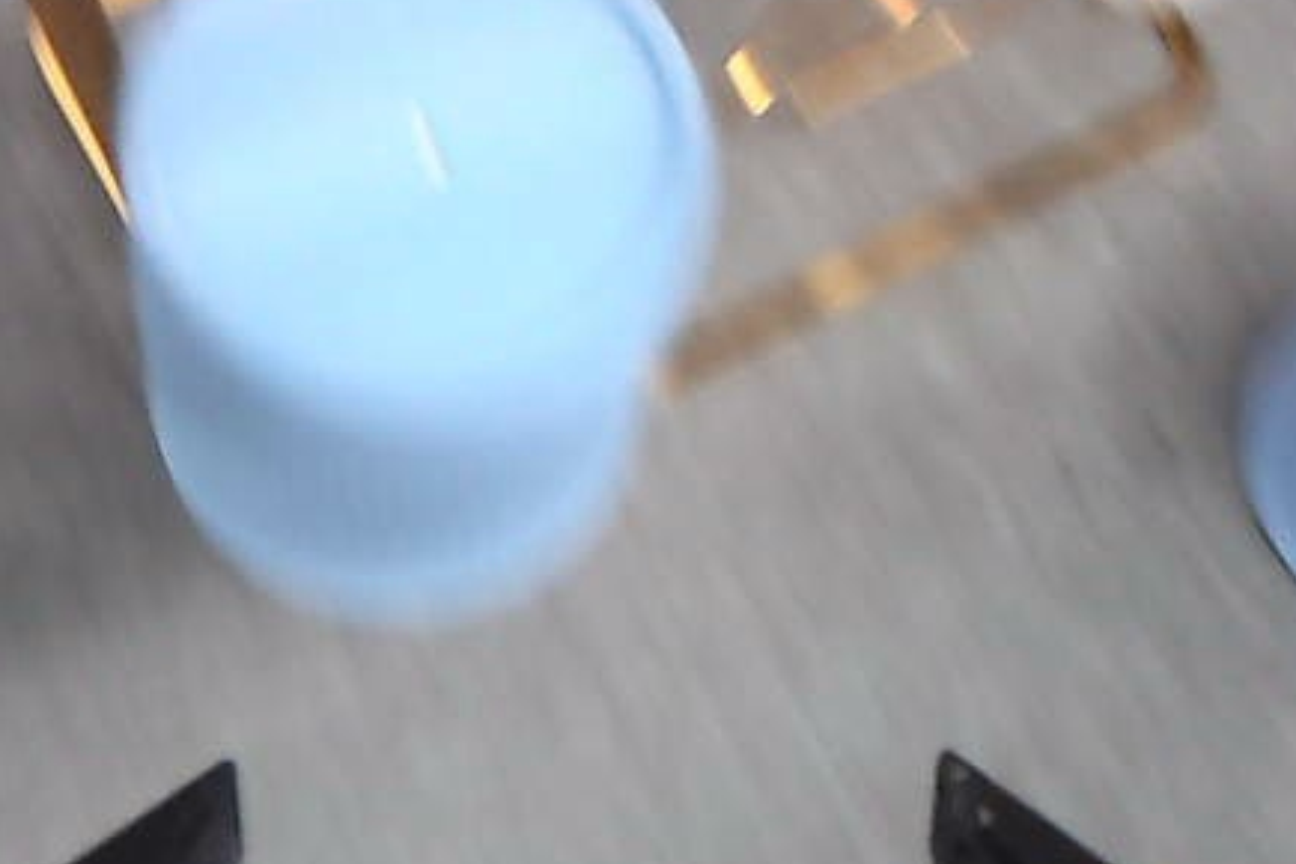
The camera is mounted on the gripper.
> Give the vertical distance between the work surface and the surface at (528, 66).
Its height is 15.0 cm.
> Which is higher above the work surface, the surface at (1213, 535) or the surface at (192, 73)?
The surface at (192, 73) is higher.
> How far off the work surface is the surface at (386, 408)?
Its height is 13.7 cm.
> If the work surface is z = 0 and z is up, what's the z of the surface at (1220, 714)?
Its height is 0.0 cm.
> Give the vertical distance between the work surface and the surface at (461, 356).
It's 14.4 cm up.
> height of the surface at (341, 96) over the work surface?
It's 15.0 cm up.
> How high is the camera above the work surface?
It's 28.0 cm up.
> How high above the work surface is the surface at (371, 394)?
It's 14.0 cm up.
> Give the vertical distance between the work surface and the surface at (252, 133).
It's 15.0 cm up.
